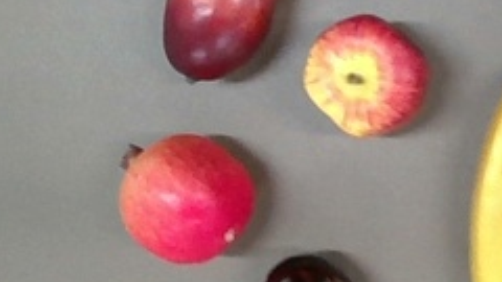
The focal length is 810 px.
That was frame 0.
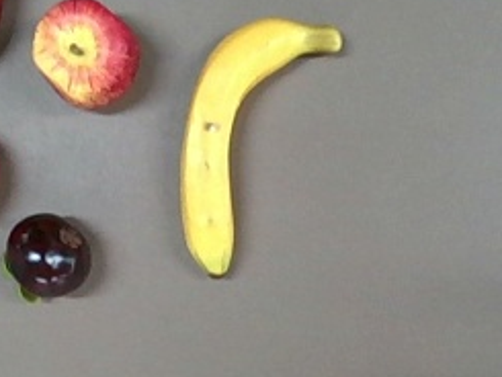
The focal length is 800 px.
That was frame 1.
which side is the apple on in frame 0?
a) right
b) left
a

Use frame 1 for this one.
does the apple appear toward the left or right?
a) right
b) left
b

